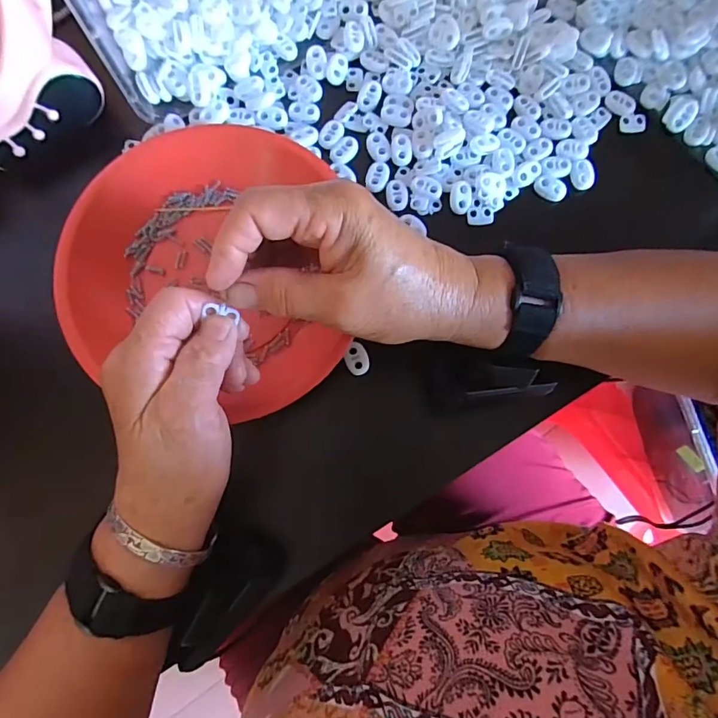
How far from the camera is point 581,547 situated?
301 mm

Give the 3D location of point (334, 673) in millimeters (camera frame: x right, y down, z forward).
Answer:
(-13, 166, 248)

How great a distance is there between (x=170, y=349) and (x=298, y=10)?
0.281 meters

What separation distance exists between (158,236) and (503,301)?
0.237 meters

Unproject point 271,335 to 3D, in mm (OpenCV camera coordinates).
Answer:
(-59, -16, 316)

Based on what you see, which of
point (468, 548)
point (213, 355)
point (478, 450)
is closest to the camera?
point (213, 355)

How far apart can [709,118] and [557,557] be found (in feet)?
1.071

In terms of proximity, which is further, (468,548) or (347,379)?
(347,379)

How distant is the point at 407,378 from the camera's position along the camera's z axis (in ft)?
1.106

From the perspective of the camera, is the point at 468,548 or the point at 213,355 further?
the point at 468,548

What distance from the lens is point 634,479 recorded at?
1.957 ft

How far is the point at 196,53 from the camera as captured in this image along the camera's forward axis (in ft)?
1.081

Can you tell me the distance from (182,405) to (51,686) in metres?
0.160

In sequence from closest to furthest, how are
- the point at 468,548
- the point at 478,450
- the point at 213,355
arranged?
the point at 213,355 < the point at 468,548 < the point at 478,450

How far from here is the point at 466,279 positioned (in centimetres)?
23.3

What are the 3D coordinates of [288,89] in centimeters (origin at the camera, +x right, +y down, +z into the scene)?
(-5.2, -19.8, 34.6)

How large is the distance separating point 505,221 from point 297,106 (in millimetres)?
173

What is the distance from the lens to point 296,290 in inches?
8.67

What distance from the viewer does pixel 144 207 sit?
328mm

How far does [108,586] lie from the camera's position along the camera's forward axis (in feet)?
0.701

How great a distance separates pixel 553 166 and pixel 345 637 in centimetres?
33.9

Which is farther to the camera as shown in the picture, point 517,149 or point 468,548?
point 517,149

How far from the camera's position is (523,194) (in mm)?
336
